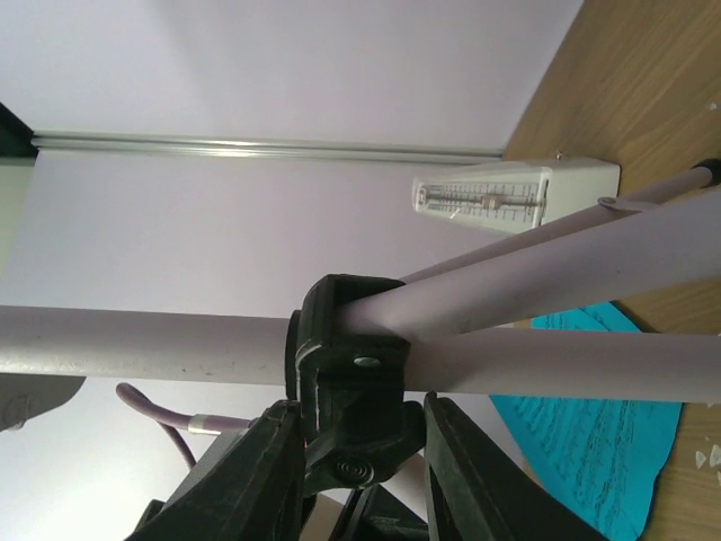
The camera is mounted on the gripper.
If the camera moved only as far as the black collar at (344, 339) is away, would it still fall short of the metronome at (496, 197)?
yes
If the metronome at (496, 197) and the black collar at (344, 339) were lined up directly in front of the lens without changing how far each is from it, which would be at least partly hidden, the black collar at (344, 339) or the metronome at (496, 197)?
the metronome
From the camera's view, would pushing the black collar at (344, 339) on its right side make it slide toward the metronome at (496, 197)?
no
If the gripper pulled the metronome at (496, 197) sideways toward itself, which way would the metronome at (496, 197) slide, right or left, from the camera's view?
left
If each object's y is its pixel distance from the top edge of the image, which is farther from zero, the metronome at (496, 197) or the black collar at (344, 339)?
the black collar
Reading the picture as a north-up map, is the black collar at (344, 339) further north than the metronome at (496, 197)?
no
